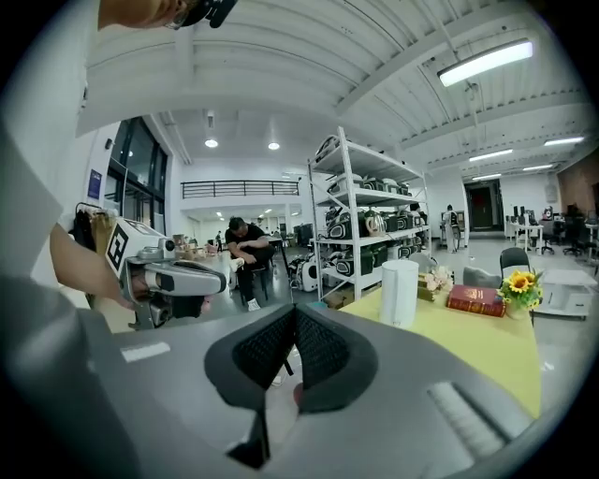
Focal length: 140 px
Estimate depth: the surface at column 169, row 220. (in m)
The depth is 4.5 m.
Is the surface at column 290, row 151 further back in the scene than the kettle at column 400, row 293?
yes
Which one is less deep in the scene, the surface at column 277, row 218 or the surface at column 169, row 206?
The surface at column 169, row 206.
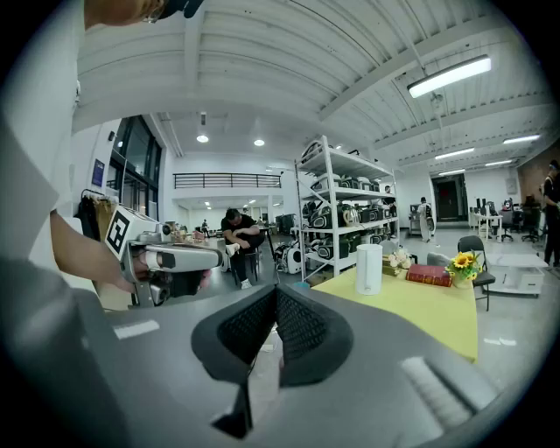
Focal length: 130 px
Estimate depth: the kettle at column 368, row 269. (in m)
The depth is 0.5 m.
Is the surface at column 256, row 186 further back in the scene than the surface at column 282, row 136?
yes
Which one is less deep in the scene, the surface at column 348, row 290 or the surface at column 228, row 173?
The surface at column 348, row 290.
